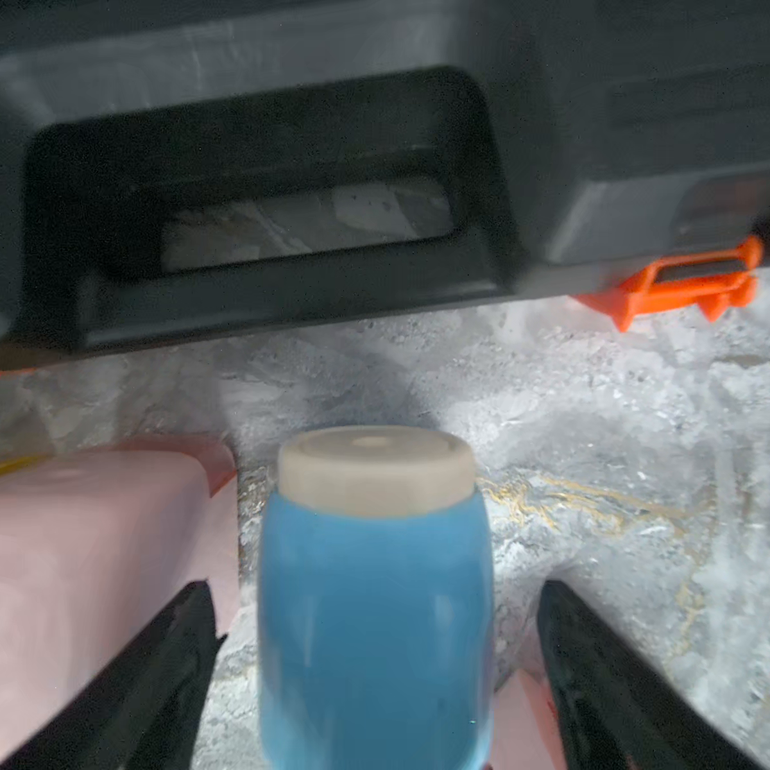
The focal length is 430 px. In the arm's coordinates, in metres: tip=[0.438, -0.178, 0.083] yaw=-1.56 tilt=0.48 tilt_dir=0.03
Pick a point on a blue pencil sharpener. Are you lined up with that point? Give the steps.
Blue pencil sharpener: at (375, 646)
Where the gripper would land: (378, 608)
Offset right in the picture ~ 0.000 m
Offset up in the picture ~ -0.001 m
Picture right, in the arm's axes = (cos(yaw), sin(yaw)) = (cos(-1.56), sin(-1.56)) = (0.011, -1.000)
Picture up, in the arm's axes = (-sin(yaw), cos(yaw)) = (1.000, 0.011)
Move = offset right * picture right + offset up * picture up = 0.000 * (0.011, -1.000) + (-0.001) * (1.000, 0.011) = (-0.001, 0.000) m
Goal = tip + move = (0.438, -0.178) + (-0.001, 0.000) = (0.437, -0.178) m
Length of the move = sqrt((-0.001)**2 + 0.000**2) = 0.001 m
Lined up (within 0.02 m)? 0.001 < 0.02, so yes
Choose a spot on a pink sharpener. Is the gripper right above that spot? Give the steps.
Pink sharpener: at (51, 572)
Where the gripper would land: (378, 608)
Offset right in the picture ~ -0.069 m
Offset up in the picture ~ 0.010 m
Picture right, in the arm's axes = (cos(yaw), sin(yaw)) = (cos(-1.56), sin(-1.56)) = (0.011, -1.000)
Picture up, in the arm's axes = (-sin(yaw), cos(yaw)) = (1.000, 0.011)
Move = offset right * picture right + offset up * picture up = -0.069 * (0.011, -1.000) + 0.010 * (1.000, 0.011) = (0.009, 0.069) m
Goal = tip + move = (0.438, -0.178) + (0.009, 0.069) = (0.447, -0.109) m
Length of the move = sqrt(0.009**2 + 0.069**2) = 0.070 m
Lined up (within 0.02 m)? 0.070 >= 0.02, so no
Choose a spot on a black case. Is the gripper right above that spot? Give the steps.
Black case: at (237, 133)
Where the gripper would land: (378, 608)
Offset right in the picture ~ -0.035 m
Offset up in the picture ~ 0.105 m
Picture right, in the arm's axes = (cos(yaw), sin(yaw)) = (cos(-1.56), sin(-1.56)) = (0.011, -1.000)
Picture up, in the arm's axes = (-sin(yaw), cos(yaw)) = (1.000, 0.011)
Move = offset right * picture right + offset up * picture up = -0.035 * (0.011, -1.000) + 0.105 * (1.000, 0.011) = (0.105, 0.036) m
Goal = tip + move = (0.438, -0.178) + (0.105, 0.036) = (0.543, -0.142) m
Length of the move = sqrt(0.105**2 + 0.036**2) = 0.111 m
Lined up (within 0.02 m)? 0.111 >= 0.02, so no
